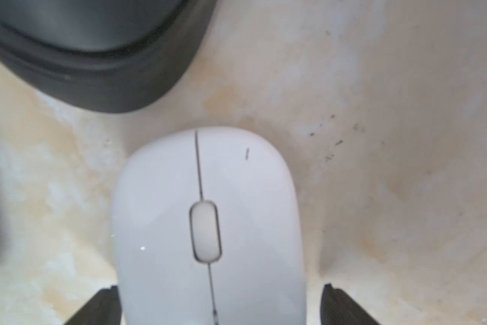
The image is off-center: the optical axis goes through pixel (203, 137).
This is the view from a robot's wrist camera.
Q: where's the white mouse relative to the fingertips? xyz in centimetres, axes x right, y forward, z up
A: (-0.1, -2.5, 2.9)
